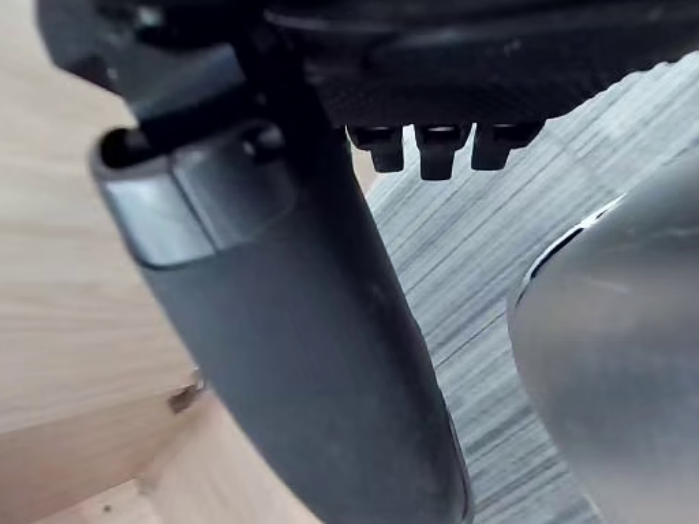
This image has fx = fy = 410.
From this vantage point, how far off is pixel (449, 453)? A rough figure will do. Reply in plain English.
About 7 centimetres from the camera.
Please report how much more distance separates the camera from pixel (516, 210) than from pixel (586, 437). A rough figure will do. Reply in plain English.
Pixel (516, 210) sits 47 centimetres further back.
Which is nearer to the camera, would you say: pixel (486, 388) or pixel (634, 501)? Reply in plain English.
I'd say pixel (634, 501).
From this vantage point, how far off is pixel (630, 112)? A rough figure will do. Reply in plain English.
53 centimetres from the camera.
